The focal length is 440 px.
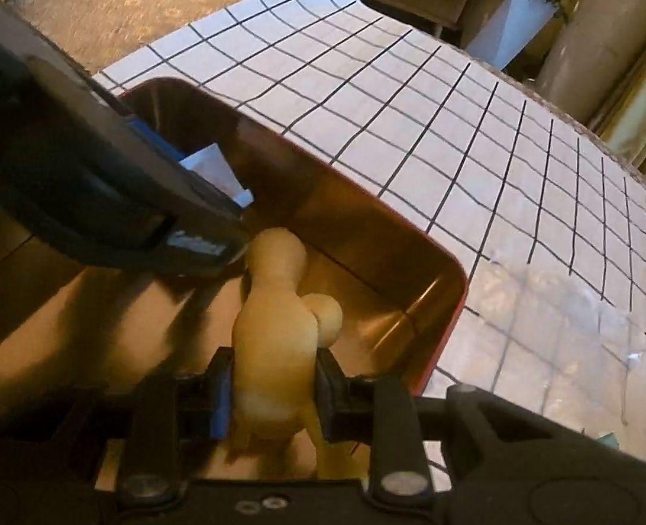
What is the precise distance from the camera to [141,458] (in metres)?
0.06

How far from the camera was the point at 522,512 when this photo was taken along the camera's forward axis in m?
0.05

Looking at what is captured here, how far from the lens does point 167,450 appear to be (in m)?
0.06

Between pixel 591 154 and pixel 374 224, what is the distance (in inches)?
14.77

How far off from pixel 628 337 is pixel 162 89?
36.4 cm

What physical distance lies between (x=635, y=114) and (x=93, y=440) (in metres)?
1.66

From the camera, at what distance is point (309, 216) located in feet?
0.73

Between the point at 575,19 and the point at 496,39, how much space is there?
339 millimetres

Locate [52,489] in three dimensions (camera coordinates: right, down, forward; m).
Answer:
(-0.037, 0.033, 0.048)

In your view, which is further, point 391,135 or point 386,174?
point 391,135

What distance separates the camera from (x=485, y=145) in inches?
14.08

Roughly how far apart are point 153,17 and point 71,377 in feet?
1.10

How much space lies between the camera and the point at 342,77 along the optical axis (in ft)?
1.15

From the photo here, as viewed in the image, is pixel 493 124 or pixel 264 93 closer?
pixel 264 93

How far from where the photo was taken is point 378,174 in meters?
0.29

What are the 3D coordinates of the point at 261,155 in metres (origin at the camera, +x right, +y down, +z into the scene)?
(-0.030, -0.053, 0.213)

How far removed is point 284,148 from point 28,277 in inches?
5.58

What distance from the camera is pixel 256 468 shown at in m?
0.17

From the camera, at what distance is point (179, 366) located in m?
0.18

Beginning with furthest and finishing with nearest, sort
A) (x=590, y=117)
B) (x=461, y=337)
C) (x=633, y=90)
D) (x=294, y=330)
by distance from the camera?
(x=590, y=117) → (x=633, y=90) → (x=461, y=337) → (x=294, y=330)

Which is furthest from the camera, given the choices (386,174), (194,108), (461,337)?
(386,174)

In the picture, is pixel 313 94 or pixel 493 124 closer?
pixel 313 94

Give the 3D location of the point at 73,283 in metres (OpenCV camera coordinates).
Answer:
(-0.120, 0.010, 0.188)
